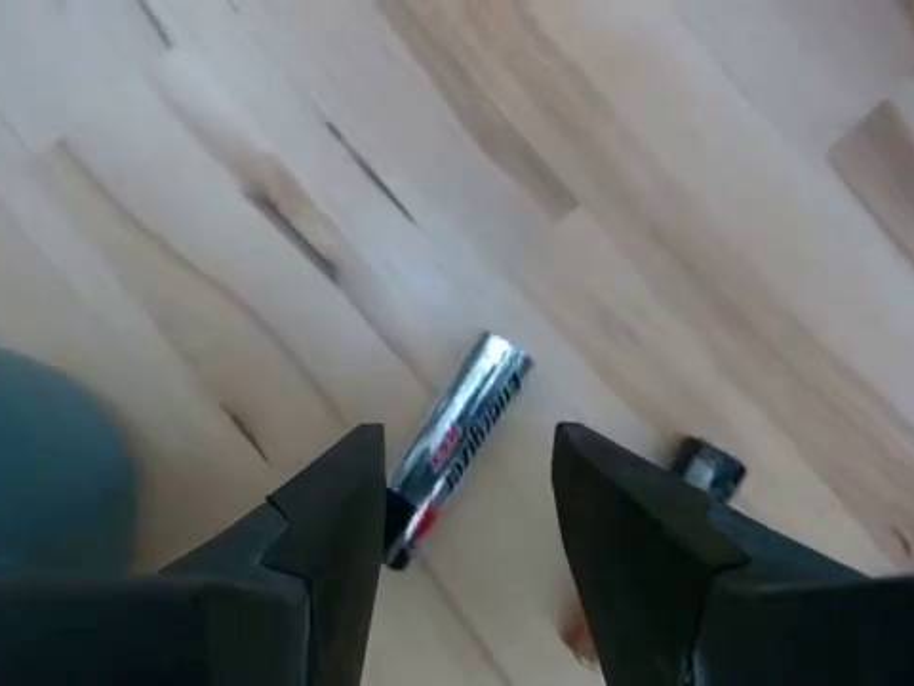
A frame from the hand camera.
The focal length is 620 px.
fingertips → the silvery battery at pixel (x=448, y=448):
2 centimetres.
